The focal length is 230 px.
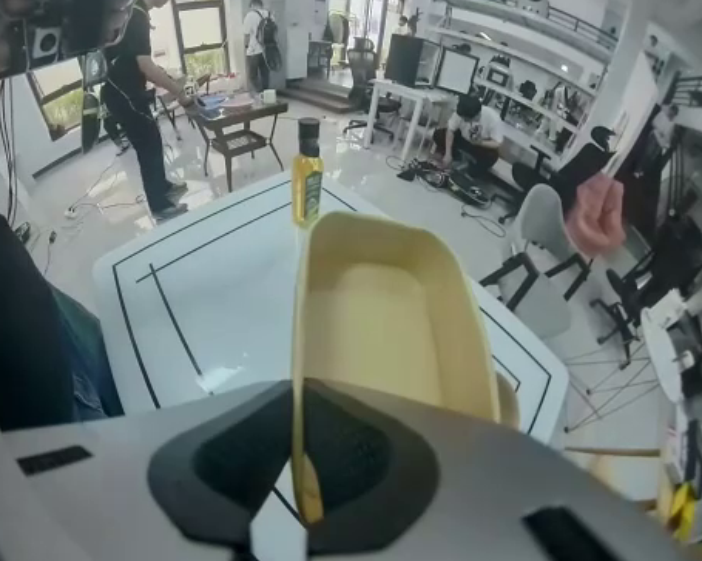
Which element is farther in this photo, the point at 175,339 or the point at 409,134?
the point at 409,134

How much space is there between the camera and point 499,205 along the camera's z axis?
2267 mm

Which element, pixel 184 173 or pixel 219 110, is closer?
pixel 219 110

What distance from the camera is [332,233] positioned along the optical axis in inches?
6.07

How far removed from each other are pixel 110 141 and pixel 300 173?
441.3 cm

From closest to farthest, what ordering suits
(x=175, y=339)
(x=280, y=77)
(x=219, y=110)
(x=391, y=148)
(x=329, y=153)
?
(x=175, y=339) < (x=219, y=110) < (x=329, y=153) < (x=391, y=148) < (x=280, y=77)

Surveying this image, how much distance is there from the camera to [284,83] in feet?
11.79

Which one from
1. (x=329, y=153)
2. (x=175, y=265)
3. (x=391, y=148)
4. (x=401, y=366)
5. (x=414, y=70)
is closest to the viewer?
(x=401, y=366)

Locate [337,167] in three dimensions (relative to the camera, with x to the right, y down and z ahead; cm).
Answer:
(-10.6, -111.9, 216.0)

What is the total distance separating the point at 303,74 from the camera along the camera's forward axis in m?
3.71

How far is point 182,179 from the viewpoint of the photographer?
1.76 meters

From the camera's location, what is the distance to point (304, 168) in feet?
1.18

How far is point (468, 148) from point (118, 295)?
2.88 m

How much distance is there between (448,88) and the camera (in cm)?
200.6

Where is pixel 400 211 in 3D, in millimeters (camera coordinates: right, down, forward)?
(418, -558, 1899)

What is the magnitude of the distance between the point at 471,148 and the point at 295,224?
2486 mm

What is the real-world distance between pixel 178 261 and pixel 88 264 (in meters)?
1.78

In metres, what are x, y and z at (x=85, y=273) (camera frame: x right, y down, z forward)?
(-1.921, -0.015, 1.027)

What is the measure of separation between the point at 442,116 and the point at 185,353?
3.11 meters

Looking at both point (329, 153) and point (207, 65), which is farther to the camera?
point (207, 65)

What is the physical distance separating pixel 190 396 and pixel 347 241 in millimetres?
294

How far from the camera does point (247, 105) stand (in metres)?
1.27

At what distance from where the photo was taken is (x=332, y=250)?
160mm
